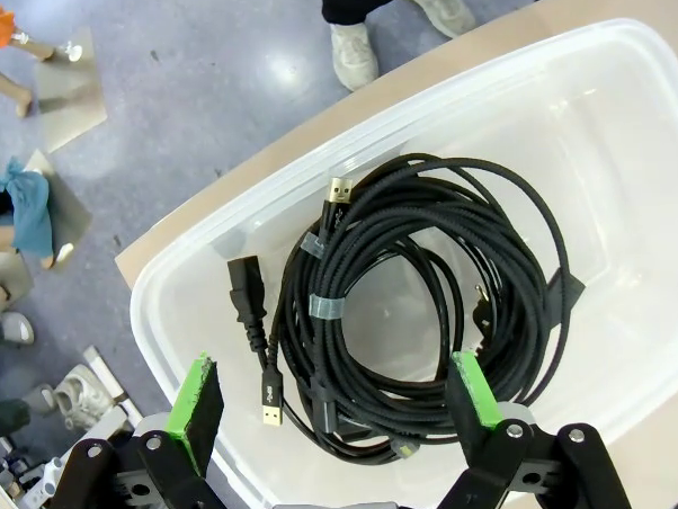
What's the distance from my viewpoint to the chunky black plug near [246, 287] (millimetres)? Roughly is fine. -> 254 mm.
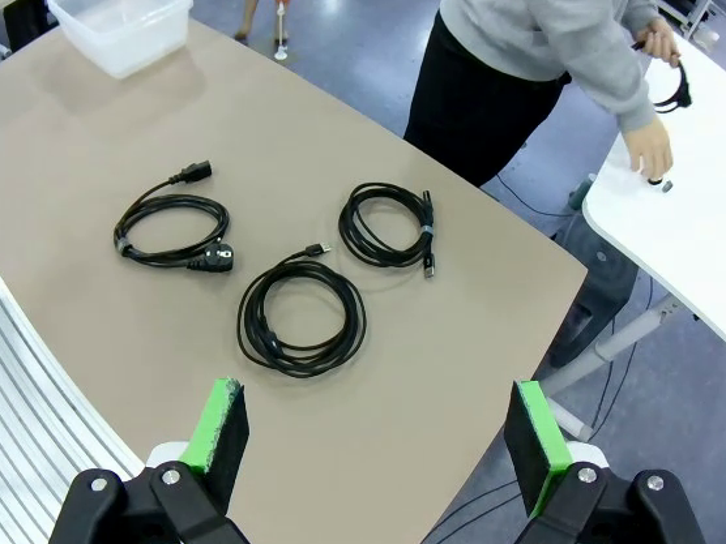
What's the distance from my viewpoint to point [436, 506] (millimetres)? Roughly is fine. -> 481 mm.
